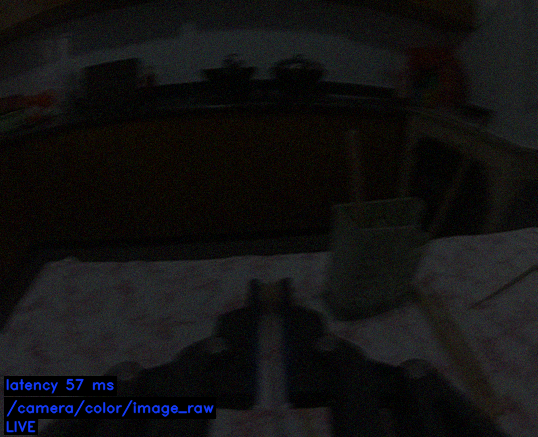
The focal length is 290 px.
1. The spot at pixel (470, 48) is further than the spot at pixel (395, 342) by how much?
About 119.7 cm.
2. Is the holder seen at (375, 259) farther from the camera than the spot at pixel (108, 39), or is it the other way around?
The spot at pixel (108, 39).
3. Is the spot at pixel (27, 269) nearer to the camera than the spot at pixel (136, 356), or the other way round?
The spot at pixel (136, 356).
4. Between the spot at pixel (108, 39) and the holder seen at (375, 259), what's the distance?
About 206.8 cm.
